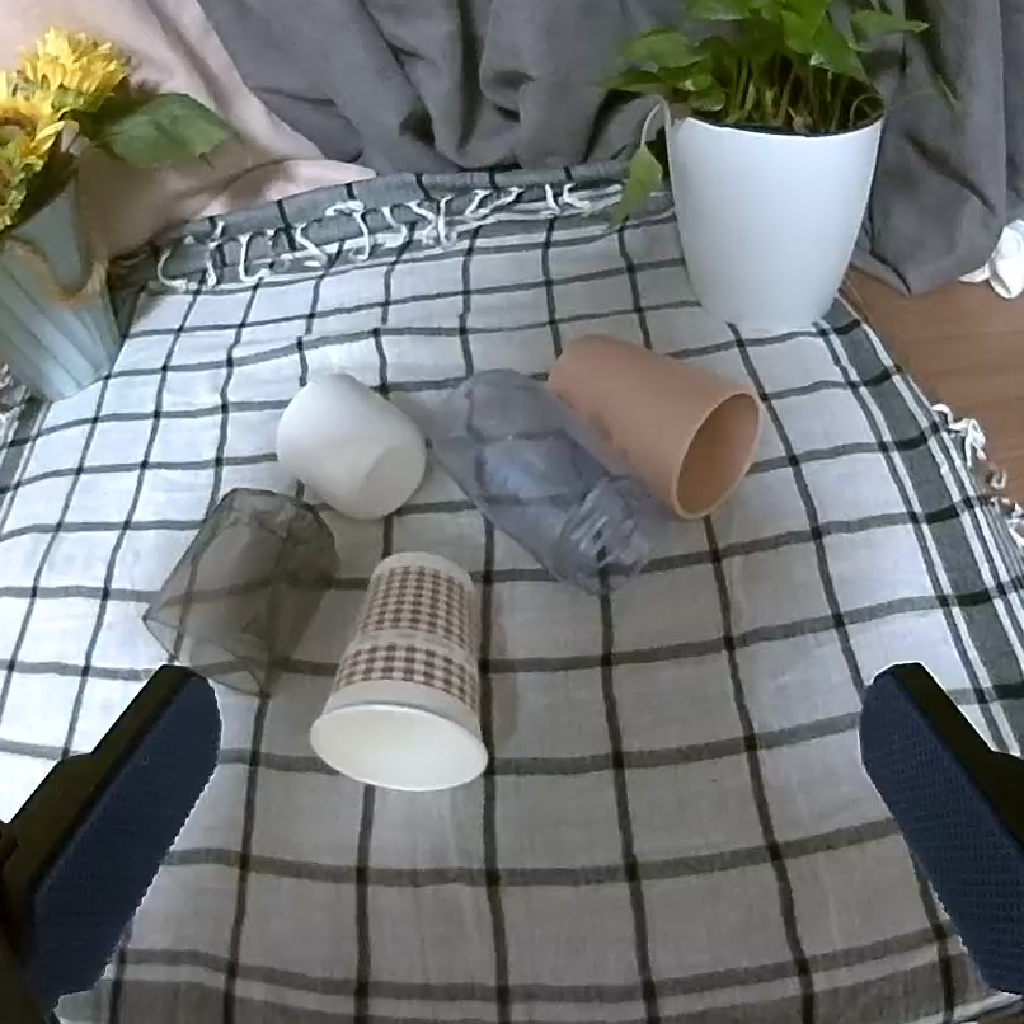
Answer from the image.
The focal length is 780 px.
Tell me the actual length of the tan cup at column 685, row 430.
approx. 11.1 centimeters
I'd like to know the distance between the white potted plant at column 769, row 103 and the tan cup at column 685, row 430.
approx. 23.5 centimeters
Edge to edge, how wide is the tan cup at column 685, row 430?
approx. 6.1 centimeters
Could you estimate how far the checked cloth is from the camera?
approx. 28.1 centimeters
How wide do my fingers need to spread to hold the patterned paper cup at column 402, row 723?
approx. 6.0 centimeters
